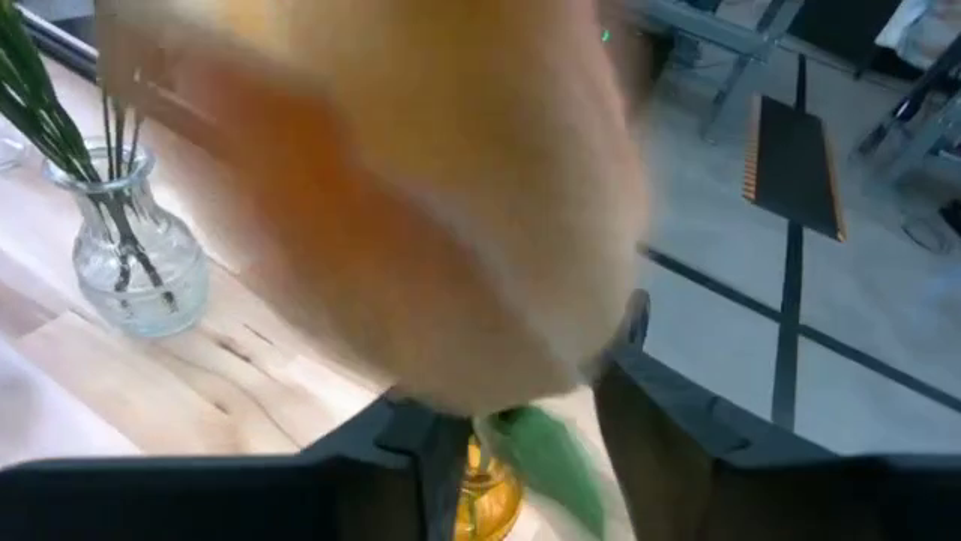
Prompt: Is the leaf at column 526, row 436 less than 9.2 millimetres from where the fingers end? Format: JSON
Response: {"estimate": false}

